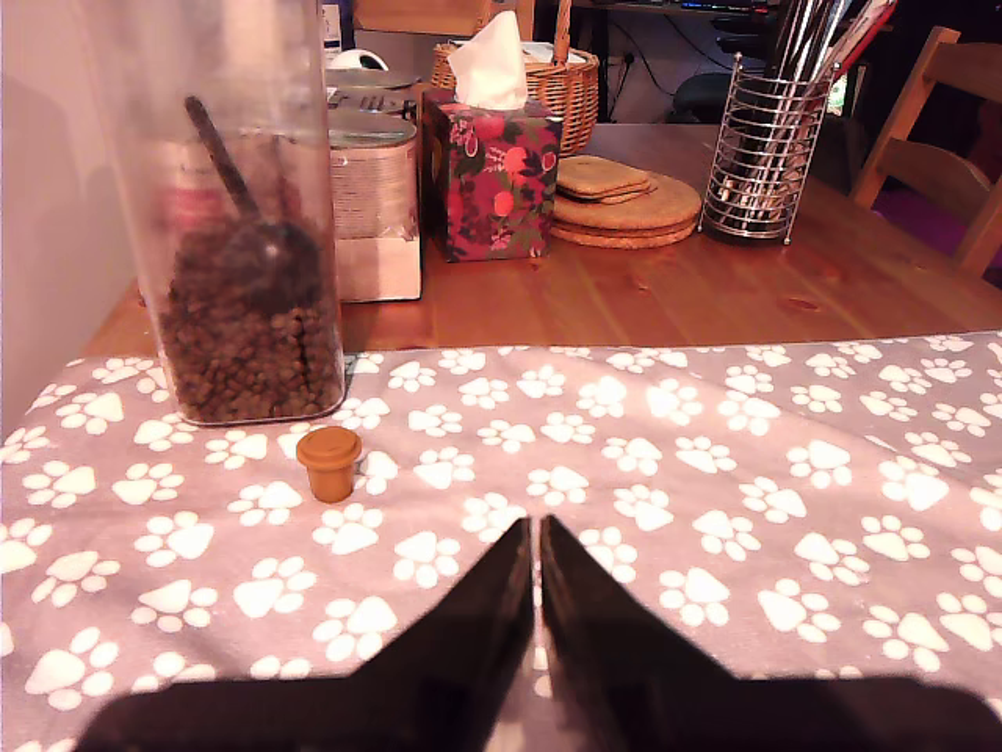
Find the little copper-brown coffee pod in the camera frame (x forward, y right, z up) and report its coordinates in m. 0.339, -0.085, -0.033
